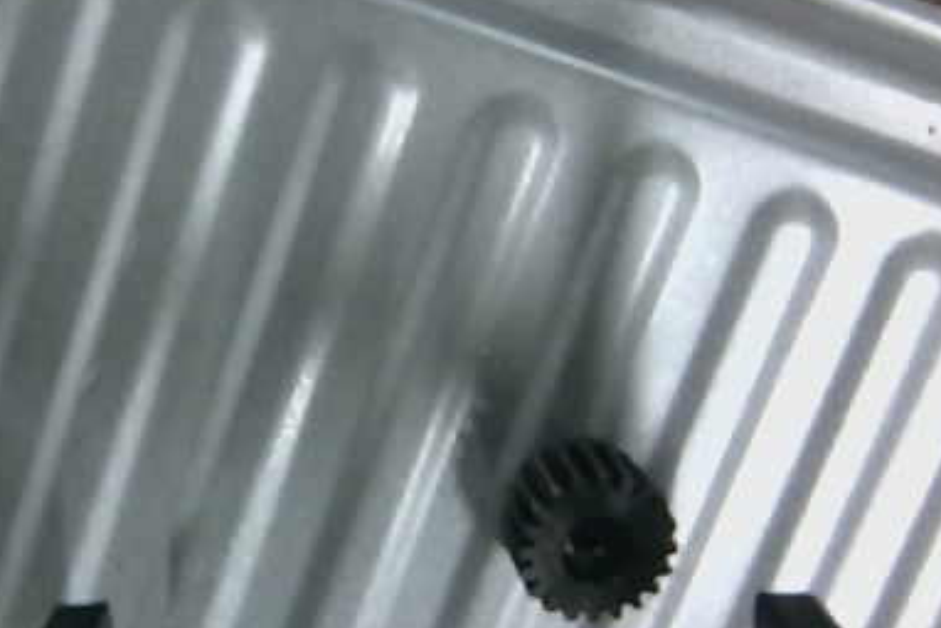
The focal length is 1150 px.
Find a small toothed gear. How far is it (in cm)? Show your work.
Location: (587, 523)
Opposite edges: (552, 449), (622, 603)
Apparent span = √((622 - 552)² + (603 - 449)²) = 169 px
Physical span ≈ 2.1 cm
Depth = focal length × physical span / apparent span = 1150 × 2.1 / 169 = 14.3 cm
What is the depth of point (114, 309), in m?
0.15
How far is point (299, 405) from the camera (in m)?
0.15
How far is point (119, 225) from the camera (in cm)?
14.6
